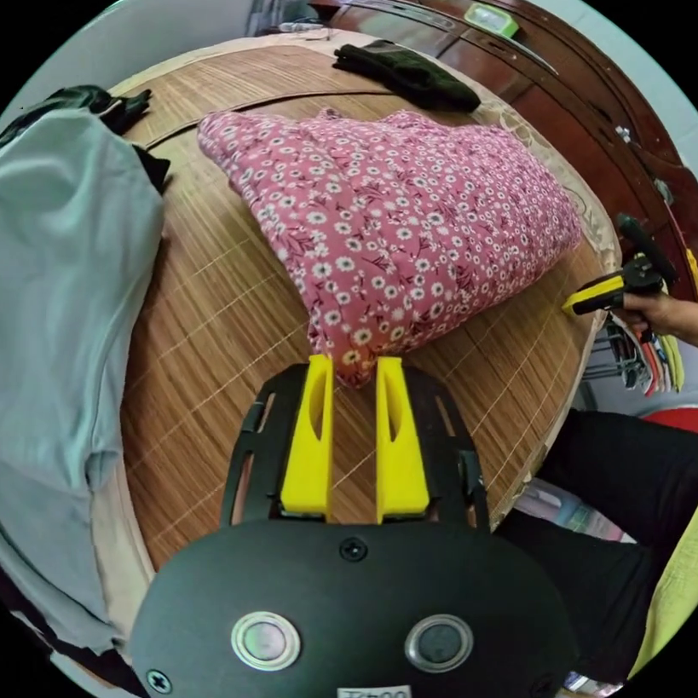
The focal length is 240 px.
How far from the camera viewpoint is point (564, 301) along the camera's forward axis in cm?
32.9

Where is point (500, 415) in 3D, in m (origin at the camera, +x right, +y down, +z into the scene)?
(0.178, 0.076, 0.242)

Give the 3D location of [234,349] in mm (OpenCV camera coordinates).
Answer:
(-104, 0, 205)

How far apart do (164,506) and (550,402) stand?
48.1 cm

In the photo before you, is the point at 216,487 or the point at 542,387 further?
the point at 542,387

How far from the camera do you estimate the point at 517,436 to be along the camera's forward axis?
24.2cm

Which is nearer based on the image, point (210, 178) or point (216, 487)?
point (216, 487)

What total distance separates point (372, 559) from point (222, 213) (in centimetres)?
31.3

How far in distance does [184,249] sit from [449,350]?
307 millimetres

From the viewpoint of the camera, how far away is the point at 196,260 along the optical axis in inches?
8.40

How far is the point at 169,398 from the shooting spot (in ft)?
0.59

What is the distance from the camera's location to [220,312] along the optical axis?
8.22 inches

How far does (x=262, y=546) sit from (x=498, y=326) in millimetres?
319

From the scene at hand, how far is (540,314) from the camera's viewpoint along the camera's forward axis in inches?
11.80

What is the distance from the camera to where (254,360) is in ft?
0.68

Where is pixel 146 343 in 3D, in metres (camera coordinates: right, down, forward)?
(-0.197, -0.009, 0.185)

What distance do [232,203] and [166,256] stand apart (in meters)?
0.10

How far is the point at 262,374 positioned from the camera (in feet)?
0.67

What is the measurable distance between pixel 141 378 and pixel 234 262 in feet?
0.48

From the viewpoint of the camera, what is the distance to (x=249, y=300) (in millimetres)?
217
